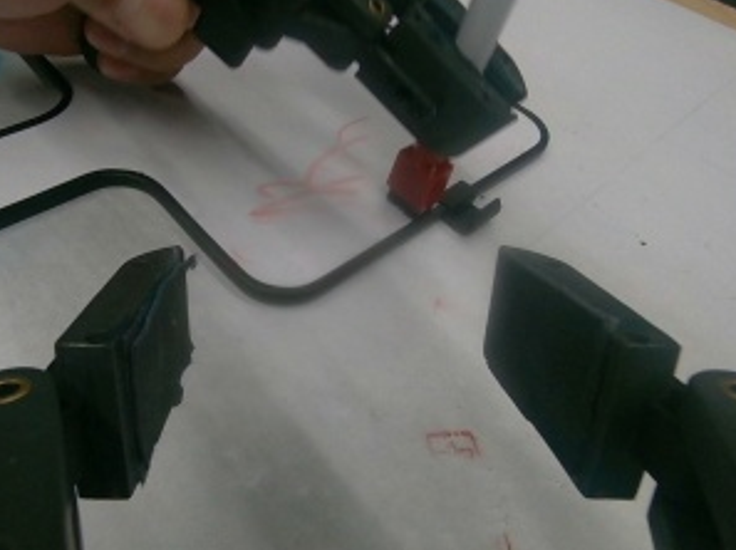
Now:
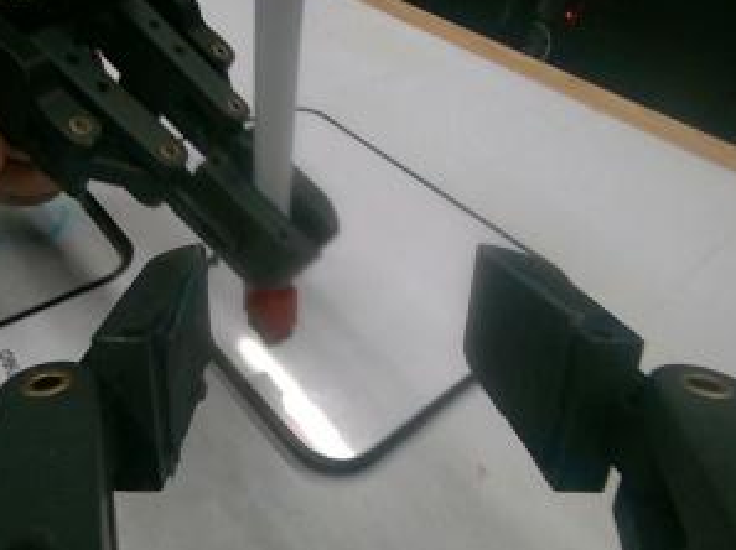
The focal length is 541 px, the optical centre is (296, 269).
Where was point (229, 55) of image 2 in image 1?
out of view
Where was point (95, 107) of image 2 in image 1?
moved
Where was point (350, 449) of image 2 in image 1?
[297, 279]
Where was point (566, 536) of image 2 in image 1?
hidden
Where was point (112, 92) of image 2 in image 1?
out of view
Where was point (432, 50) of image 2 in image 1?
out of view
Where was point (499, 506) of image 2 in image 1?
[452, 334]
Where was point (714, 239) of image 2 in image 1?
[706, 93]
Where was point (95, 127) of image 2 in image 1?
moved
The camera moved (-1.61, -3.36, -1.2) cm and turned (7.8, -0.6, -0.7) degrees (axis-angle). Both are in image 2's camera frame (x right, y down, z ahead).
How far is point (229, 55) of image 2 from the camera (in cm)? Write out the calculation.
Match in image 1: out of view, so can't triangulate
Depth by eye ≈ 17.9 cm
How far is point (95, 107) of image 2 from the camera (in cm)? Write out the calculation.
Match in image 1: it moved, so can't triangulate
Depth by eye ≈ 13.6 cm
